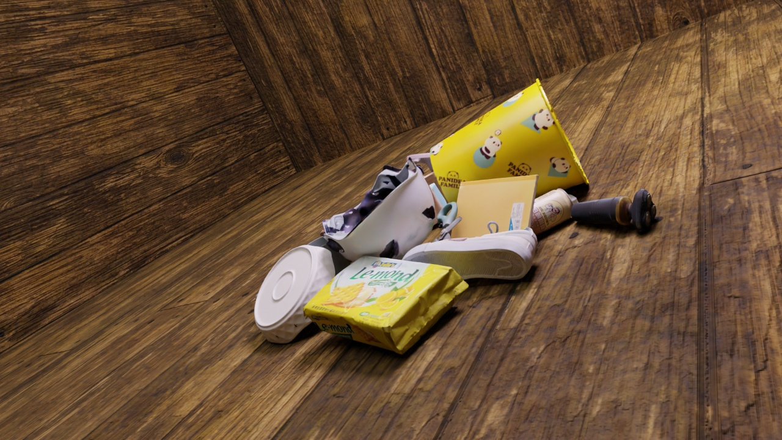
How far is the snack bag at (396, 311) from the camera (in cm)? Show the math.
Edges: (304, 312), (467, 284)
Actual span parallel to the image plane ≈ 26.0 cm
Span in pixels = √((467 - 304)² + (312 - 284)²) = 165 px
Focal length ≈ 560 px
Distance from the camera = focal length · actual span / span in pixels = 560 · 26.0 / 165 = 88.2 cm
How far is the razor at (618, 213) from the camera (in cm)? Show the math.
Edges: (572, 219), (652, 201)
Actual span parallel to the image plane ≈ 13.0 cm
Span in pixels = √((652 - 572)² + (219 - 201)²) = 82 px
Distance from the camera = focal length · actual span / span in pixels = 560 · 13.0 / 82 = 88.8 cm
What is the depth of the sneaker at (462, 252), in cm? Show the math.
Edges: (403, 259), (536, 241)
Actual span parallel to the image plane ≈ 22.0 cm
Span in pixels = √((536 - 403)² + (259 - 241)²) = 134 px
Distance from the camera = focal length · actual span / span in pixels = 560 · 22.0 / 134 = 91.9 cm
